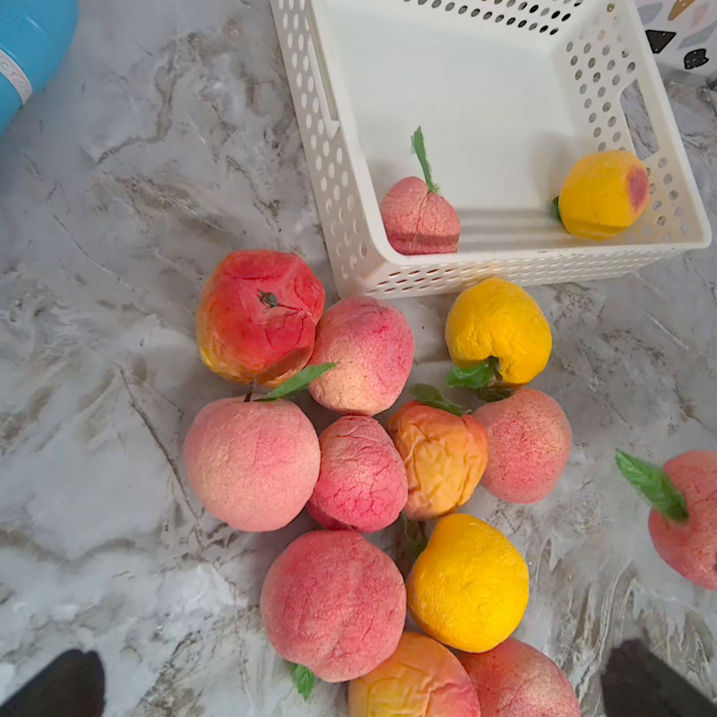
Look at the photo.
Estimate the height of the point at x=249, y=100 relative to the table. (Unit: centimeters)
Measured up from the table, the point at x=249, y=100 is at 0.0 cm.
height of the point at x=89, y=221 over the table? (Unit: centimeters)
Measured up from the table, the point at x=89, y=221 is at 0.0 cm.
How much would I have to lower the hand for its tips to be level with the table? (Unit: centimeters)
The fingertips are 21.1 cm off the table.
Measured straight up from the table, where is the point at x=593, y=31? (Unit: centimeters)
Relative to the table, the height of the point at x=593, y=31 is 4.5 cm.
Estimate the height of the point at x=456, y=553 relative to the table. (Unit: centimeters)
Relative to the table, the height of the point at x=456, y=553 is 5.9 cm.
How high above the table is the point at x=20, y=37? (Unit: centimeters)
Relative to the table, the height of the point at x=20, y=37 is 4.0 cm.
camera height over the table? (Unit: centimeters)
The camera is 30.6 cm above the table.
